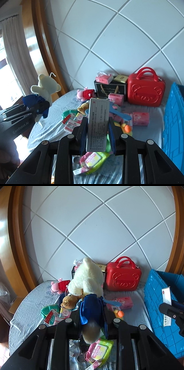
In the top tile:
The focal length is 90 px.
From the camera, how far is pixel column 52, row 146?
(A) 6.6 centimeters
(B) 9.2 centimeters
(A)
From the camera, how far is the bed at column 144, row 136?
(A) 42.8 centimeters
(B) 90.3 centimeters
(A)
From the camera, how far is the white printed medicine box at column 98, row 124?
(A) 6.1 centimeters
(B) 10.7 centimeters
(B)
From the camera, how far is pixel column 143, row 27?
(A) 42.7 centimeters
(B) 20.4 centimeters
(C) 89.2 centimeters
(A)
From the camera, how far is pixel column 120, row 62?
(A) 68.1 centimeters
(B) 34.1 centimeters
(A)
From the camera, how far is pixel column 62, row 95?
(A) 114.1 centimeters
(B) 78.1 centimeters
(A)
